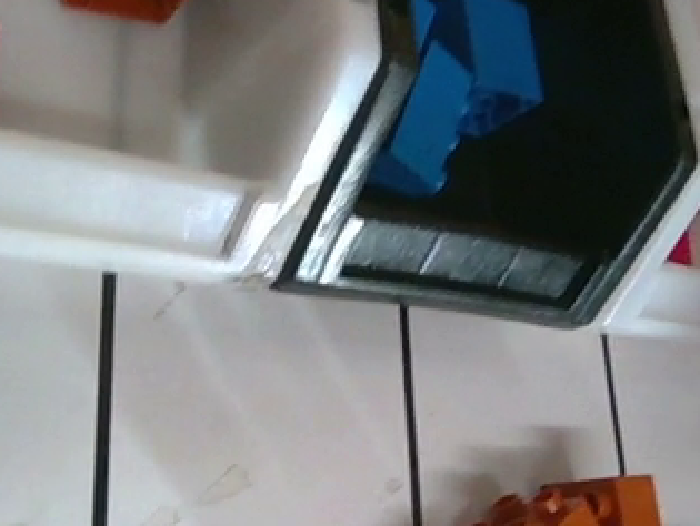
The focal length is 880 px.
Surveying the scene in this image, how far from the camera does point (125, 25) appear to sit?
0.25 metres

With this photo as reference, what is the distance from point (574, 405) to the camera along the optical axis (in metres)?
0.32

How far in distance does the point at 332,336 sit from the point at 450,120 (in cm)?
7.6

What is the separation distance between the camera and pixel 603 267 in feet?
0.91

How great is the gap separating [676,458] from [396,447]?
141 millimetres

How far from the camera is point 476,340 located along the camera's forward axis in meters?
0.30

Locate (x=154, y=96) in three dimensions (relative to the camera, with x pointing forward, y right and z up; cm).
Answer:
(25.0, -5.6, 4.8)

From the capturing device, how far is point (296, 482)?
245mm

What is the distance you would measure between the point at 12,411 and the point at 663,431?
0.25 meters

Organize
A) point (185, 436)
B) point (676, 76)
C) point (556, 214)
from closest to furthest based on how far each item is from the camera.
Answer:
point (185, 436) < point (676, 76) < point (556, 214)

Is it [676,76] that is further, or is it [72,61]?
[676,76]

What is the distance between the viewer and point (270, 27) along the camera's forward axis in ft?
0.72

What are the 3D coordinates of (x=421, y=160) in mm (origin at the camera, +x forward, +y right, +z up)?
(261, 21, 30)

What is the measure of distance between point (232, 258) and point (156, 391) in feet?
0.14

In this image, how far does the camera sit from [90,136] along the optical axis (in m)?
0.23

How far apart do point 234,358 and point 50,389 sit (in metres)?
0.05

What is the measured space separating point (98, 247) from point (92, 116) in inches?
2.25

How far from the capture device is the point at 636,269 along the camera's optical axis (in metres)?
0.28

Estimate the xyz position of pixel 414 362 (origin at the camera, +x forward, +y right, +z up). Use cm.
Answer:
(28.3, 2.0, -3.2)

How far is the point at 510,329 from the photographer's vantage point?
12.33 inches

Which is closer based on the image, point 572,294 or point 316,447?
point 316,447

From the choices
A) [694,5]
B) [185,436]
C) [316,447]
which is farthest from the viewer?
[694,5]

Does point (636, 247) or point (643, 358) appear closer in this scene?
point (636, 247)
